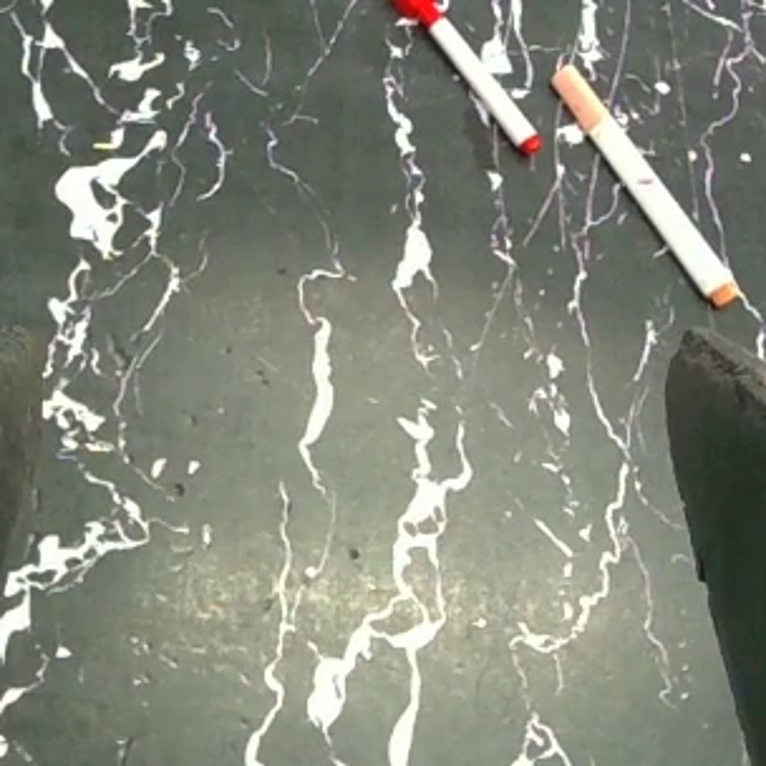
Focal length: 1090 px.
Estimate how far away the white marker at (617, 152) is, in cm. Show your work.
True span: about 12.2 cm
Edge pixels: (557, 71), (729, 301)
Apparent span = sqrt((729 - 557)^2 + (301 - 71)^2) = 287 px
Distance = focal length * true span / apparent span = 1090 * 12.2 / 287 = 46.3 cm
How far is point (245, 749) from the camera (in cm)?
33.8
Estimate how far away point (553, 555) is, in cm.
38.8
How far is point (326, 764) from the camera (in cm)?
34.1
